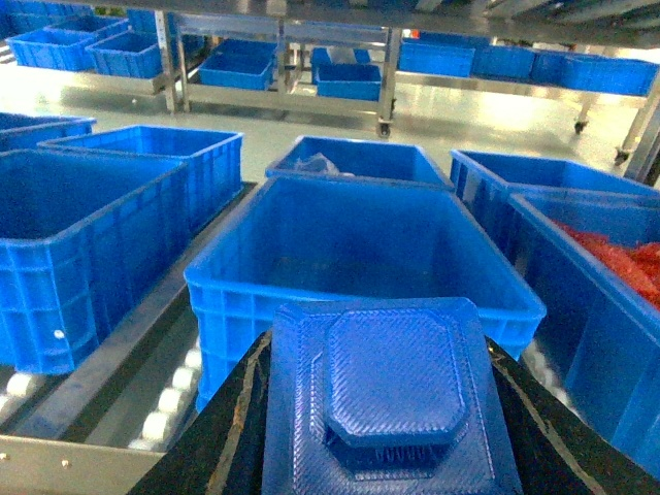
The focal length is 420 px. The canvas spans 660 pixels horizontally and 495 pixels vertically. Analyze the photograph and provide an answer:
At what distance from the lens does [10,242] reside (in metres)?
0.397

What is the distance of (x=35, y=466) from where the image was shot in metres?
0.366

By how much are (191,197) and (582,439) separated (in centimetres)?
85.6

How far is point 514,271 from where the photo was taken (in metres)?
0.443

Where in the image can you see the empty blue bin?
[361, 248]

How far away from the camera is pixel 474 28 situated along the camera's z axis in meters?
0.978

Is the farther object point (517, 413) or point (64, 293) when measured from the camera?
point (64, 293)

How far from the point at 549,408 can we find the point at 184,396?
0.470 meters

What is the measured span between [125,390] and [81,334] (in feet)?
0.267

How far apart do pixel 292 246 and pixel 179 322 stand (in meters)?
0.265

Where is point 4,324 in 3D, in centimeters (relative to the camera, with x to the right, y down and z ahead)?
(-34.9, 7.1, 42.9)

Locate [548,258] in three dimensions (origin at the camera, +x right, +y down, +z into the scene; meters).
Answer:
(0.298, 0.002, 0.595)

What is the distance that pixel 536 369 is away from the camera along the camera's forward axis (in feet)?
1.921

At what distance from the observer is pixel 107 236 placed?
1.665 ft

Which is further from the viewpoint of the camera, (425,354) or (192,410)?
(192,410)

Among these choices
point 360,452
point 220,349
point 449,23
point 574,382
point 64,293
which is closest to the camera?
point 360,452

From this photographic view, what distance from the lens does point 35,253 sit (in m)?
0.405

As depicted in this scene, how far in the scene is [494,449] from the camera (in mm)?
71
